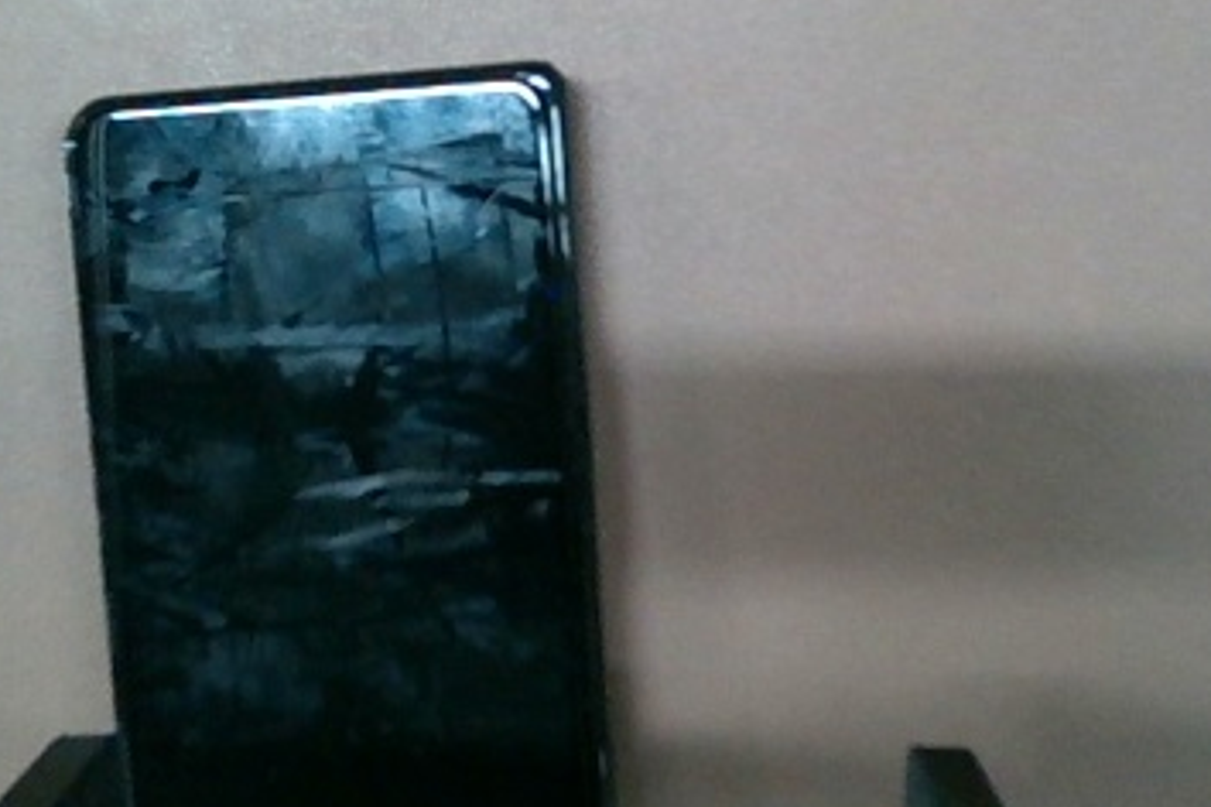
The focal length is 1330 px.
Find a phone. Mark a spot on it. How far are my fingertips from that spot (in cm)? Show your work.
Where the fingertips would meet: at (527, 777), depth ≈ 16.4 cm
Phone: at (326, 265), depth ≈ 18.6 cm
Ahead = object depth - fingertip depth = 18.6 - 16.4 = 2.2 cm
Right of the fingertips ≈ -3.0 cm
Down from the fingertips ≈ -6.4 cm
Straight-line distance = √(ahead² + right² + down²) = √(2.2² + (-3.0)² + (-6.4)²) = 7.4 cm
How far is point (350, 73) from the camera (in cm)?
19.2
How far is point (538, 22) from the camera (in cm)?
18.9
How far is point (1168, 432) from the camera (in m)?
0.19
